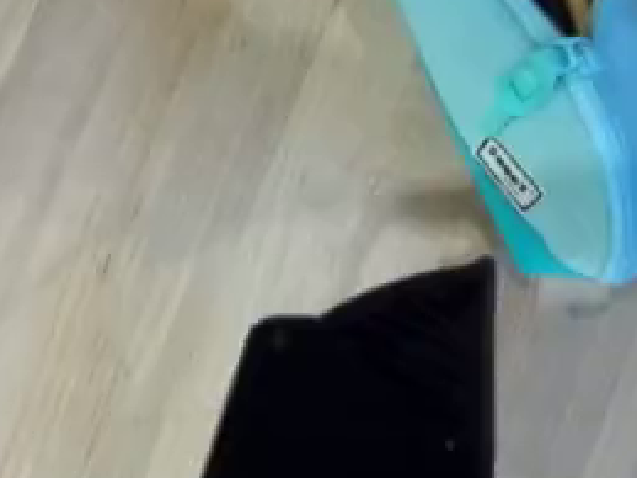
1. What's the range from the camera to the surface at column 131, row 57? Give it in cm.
44.8 cm
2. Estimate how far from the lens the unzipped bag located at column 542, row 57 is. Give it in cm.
30.2 cm
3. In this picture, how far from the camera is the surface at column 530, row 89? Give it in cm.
31.2 cm
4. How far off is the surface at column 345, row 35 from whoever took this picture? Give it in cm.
41.9 cm
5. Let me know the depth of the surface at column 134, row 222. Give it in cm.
44.2 cm
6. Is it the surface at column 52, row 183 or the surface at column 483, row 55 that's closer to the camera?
The surface at column 483, row 55
